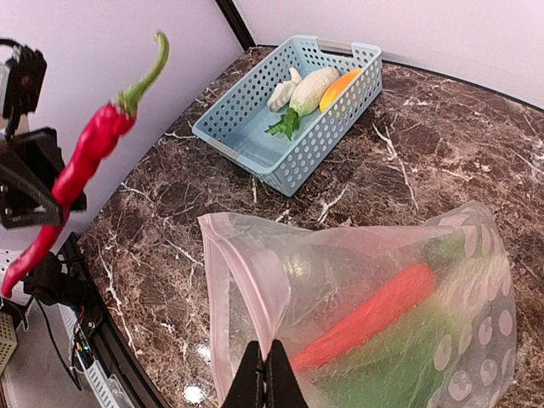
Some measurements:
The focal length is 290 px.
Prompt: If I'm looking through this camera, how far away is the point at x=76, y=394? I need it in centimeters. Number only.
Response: 39.0

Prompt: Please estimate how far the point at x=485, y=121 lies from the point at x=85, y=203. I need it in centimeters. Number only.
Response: 53.0

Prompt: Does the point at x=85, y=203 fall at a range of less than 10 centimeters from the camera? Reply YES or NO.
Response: NO

